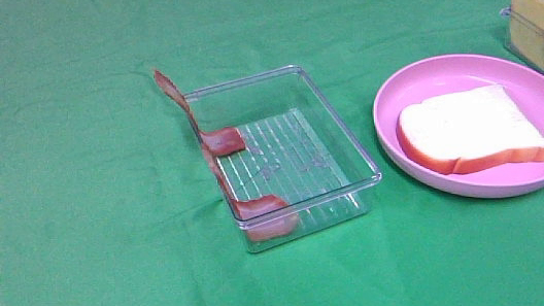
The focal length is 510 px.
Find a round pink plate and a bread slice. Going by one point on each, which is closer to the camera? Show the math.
Round pink plate: at (445, 73), depth ≈ 58.5 cm
Bread slice: at (472, 130), depth ≈ 50.8 cm
Depths: 50.8 < 58.5
Closer to the camera: bread slice
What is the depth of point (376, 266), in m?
0.433
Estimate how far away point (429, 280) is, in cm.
42.4
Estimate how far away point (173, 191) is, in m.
0.492
